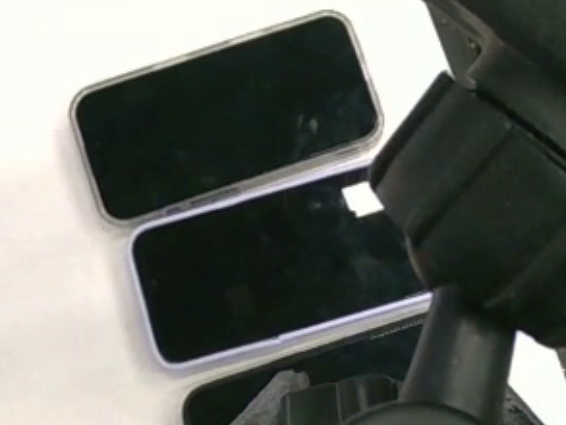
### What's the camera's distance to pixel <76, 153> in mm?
452

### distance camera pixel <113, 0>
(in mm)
468

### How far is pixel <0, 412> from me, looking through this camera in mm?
430

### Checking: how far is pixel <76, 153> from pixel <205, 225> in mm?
81

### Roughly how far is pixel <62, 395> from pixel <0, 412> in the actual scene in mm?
32

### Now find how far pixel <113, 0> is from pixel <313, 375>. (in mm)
225

